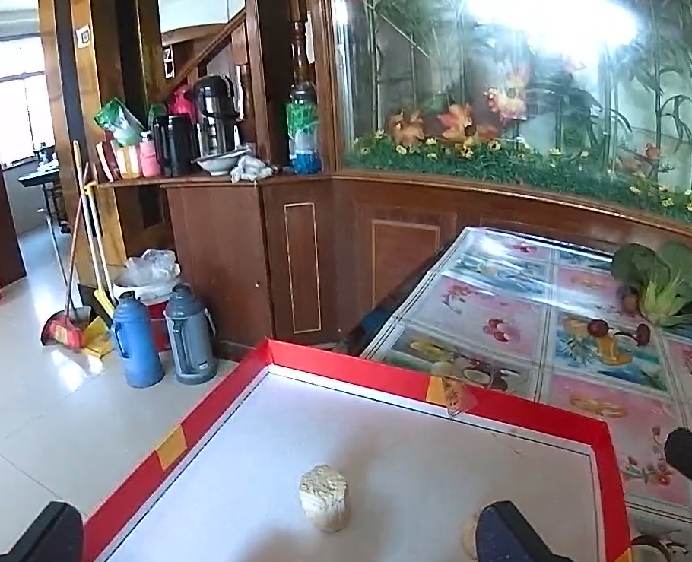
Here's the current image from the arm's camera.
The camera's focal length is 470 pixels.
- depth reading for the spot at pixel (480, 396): 0.3m.
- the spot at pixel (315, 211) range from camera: 1.5m.
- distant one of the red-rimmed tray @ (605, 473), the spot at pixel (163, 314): The spot at pixel (163, 314).
